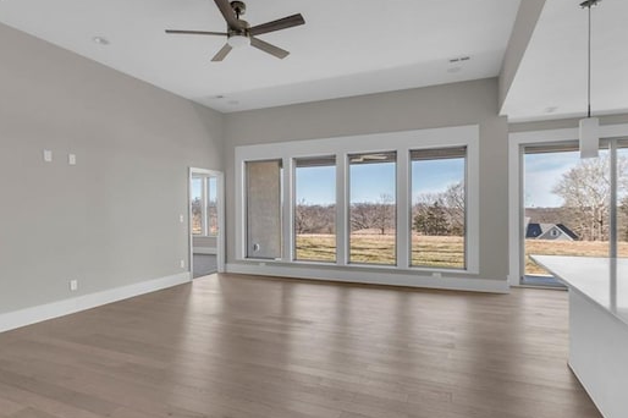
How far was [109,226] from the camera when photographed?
4.92 m

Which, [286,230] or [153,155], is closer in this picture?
[153,155]

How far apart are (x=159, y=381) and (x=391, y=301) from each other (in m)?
3.33

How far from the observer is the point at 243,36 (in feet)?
11.2

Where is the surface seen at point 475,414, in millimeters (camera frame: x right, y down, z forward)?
(995, 1276, 2278)

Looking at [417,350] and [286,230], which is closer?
[417,350]

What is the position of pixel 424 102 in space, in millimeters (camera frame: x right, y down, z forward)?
(1813, -1771, 6097)

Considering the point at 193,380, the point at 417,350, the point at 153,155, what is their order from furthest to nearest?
the point at 153,155 → the point at 417,350 → the point at 193,380

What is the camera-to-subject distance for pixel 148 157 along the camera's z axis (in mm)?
5573

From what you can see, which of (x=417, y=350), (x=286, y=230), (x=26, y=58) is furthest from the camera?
(x=286, y=230)

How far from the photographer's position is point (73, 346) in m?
3.26

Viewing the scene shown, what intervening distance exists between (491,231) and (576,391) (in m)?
3.40

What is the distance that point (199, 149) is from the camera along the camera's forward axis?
6.70 metres

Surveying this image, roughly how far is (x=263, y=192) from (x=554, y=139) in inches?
200

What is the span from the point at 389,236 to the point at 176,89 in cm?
445

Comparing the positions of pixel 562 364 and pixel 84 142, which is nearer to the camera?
pixel 562 364

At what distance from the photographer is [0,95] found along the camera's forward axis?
367cm

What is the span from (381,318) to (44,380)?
3293 millimetres

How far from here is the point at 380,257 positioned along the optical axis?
255 inches

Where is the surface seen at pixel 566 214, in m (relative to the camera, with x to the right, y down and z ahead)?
(4.04, 0.09, 6.05)

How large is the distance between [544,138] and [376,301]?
384cm

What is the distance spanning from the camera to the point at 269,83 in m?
5.72

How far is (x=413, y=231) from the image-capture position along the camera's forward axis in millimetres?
6257
